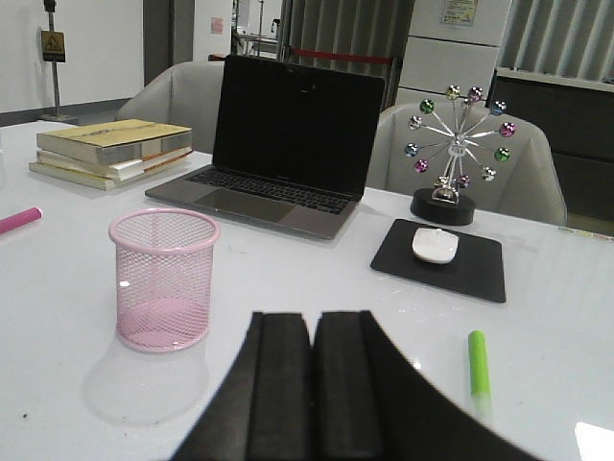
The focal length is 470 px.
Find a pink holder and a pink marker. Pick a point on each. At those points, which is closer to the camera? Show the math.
Pink holder: at (169, 297), depth ≈ 38.3 cm
Pink marker: at (31, 215), depth ≈ 59.6 cm
Depths: 38.3 < 59.6
Answer: pink holder
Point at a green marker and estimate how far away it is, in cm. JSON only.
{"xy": [478, 357], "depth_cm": 42.6}
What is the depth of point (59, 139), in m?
0.75
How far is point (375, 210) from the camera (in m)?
0.80
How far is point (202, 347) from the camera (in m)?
0.42
